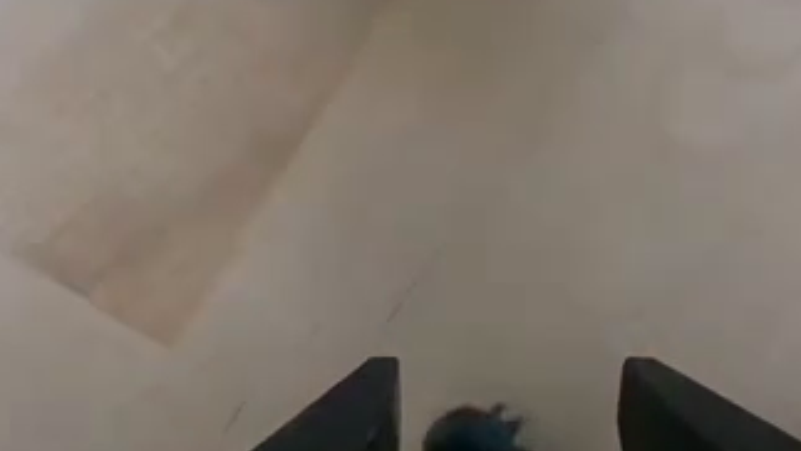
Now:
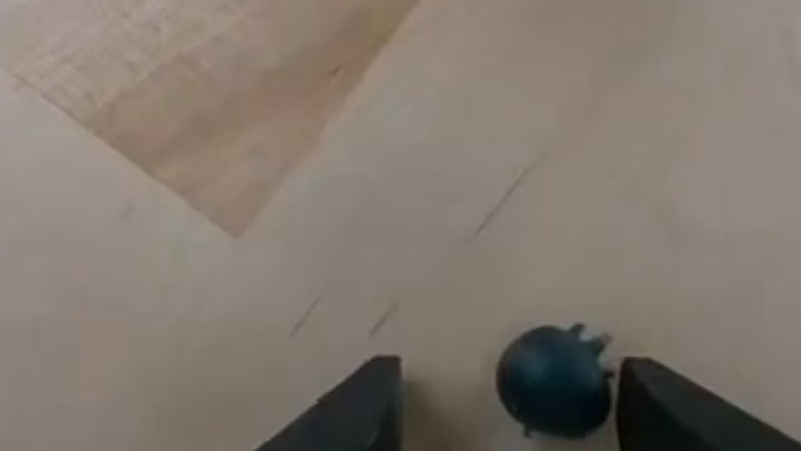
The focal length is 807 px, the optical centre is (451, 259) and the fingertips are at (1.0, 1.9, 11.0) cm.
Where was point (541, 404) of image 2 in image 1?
out of view
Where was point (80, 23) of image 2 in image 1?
[13, 170]
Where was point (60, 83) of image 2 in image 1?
[0, 224]
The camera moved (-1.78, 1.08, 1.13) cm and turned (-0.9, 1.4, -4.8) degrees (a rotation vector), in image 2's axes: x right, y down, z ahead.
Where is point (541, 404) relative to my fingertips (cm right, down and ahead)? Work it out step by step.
In image 1: out of view, so can't triangulate
Estimated depth ≈ 11.0 cm
Right of the camera = (x - centre x) · depth / focal length = (541 - 451) · 11.0 / 807 = 1.2 cm
Down from the camera = (y - centre y) · depth / focal length = (404 - 259) · 11.0 / 807 = 2.0 cm
Offset = (right, down, depth) - fingertips = (1.2, 2.0, 11.0) - (1.0, 1.9, 11.0) = (0.2, 0.1, 0.0) cm
Would closing now pinch that exact spot? yes
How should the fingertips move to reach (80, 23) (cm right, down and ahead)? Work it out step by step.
In image 1: (13, 170)
Lens distortion: small
With the camera's turn undone = (13, 170) rotated by (0.9, -1.4, 4.8) degrees = (-4, 118)
Disparity in y = 118 - 23 = 95 px
Pixels from centre = 118 - 259 = -141 px
Depth = (focal length · move down - pixels from centre · move ahead) / disparity = (807 · 1.08 - (-141) · 1.13) / 95 = (871.56 - (-159.33)) / 95 = 1030.89 / 95 = 10.9 cm
Right of the camera = (x - centre x) · depth / focal length = (80 - 451) · 10.9 / 807 = -5.0 cm
Down from the camera = (y - centre y) · depth / focal length = (23 - 259) · 10.9 / 807 = -3.2 cm
Offset = (right, down, depth) - fingertips = (-5.0, -3.2, 10.9) - (1.0, 1.9, 11.0) = (-6.0, -5.1, -0.1) cm
Would closing now pinch that exact spot? no
